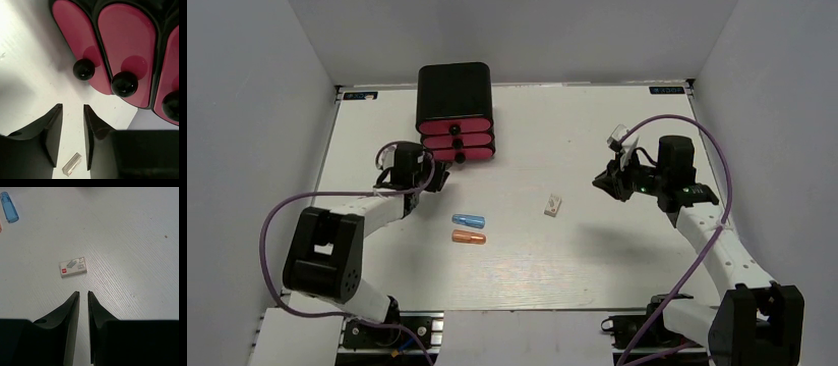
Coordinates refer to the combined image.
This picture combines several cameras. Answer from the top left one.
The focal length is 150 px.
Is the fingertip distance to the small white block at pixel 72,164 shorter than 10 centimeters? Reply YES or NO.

NO

